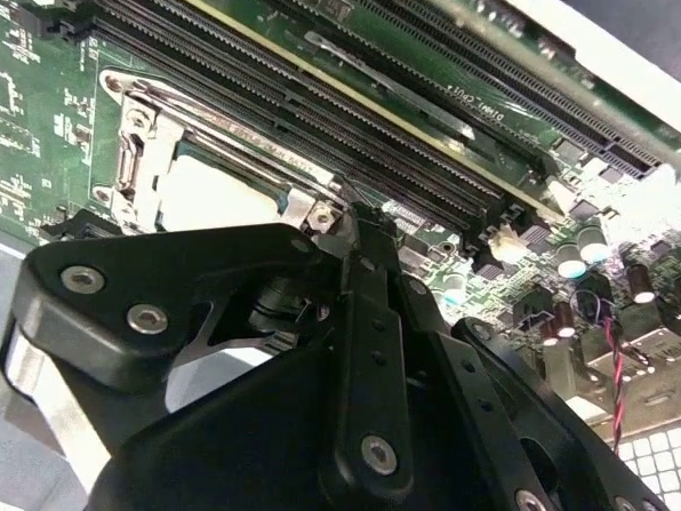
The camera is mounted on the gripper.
**Question:** How much distance separates the camera from the chip @ 215,193?
**Answer:** 16.1 cm.

**Question:** I'd like the distance from the camera to the surface at 400,182.
**Answer:** 14.7 cm.

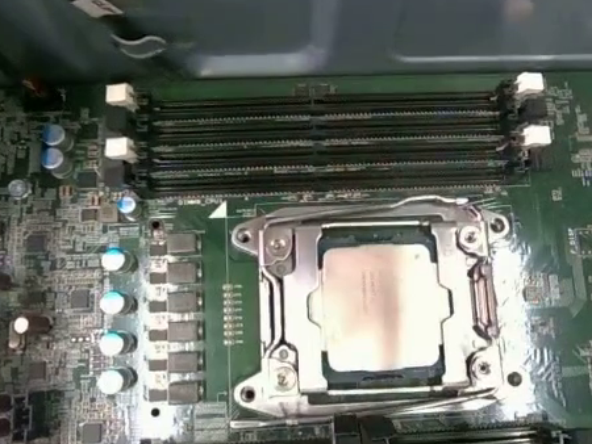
**Question:** How much distance separates the camera from the silver cpu cover @ 284,314?
**Answer:** 18.1 cm.

**Question:** I'd like the distance from the camera to the surface at 337,250.
**Answer:** 18.3 cm.

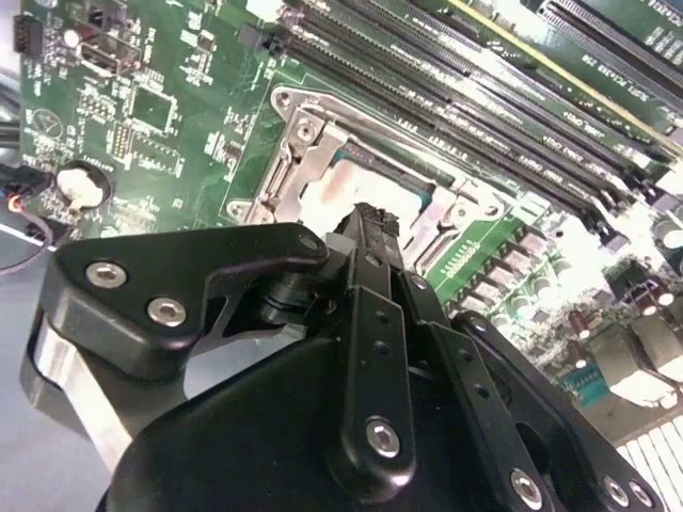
**Question:** How much distance separates the camera from the cpu @ 336,192?
**Answer:** 17.0 cm.

**Question:** I'd like the distance from the camera to the surface at 577,189.
**Answer:** 16.1 cm.

